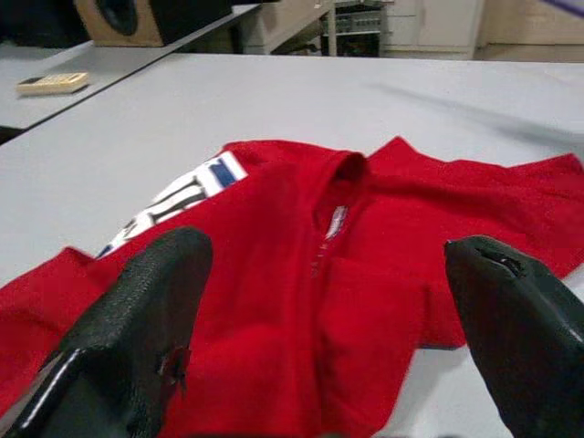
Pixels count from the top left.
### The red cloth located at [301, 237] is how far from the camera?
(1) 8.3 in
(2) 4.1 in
1

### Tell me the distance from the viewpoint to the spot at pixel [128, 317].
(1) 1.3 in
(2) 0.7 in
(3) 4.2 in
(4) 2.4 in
4

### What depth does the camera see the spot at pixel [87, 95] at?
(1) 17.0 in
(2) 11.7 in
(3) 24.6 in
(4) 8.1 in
3

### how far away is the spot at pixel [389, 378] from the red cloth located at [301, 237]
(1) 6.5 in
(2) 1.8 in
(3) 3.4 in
3

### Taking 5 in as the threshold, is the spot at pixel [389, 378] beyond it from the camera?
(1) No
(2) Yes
2

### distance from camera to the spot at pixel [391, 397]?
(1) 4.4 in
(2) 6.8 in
2

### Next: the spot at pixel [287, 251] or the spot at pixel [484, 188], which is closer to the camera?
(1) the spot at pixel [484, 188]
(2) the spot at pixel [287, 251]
2

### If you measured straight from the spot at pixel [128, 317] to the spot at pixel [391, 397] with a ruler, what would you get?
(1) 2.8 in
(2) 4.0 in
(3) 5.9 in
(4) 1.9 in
3

